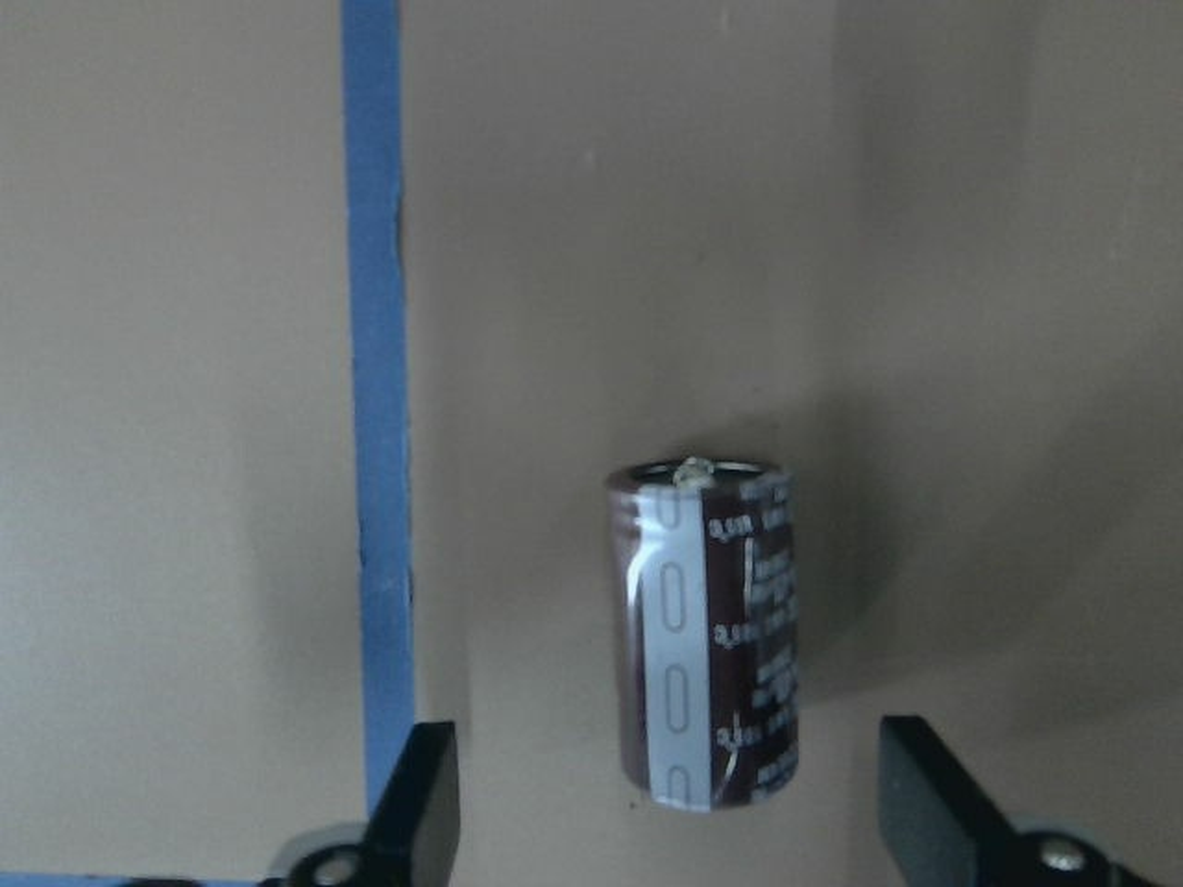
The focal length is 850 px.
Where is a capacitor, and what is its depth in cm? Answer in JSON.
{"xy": [714, 640], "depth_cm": 12.8}
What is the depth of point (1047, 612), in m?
0.156
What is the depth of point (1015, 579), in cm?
15.6
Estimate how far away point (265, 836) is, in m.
0.170
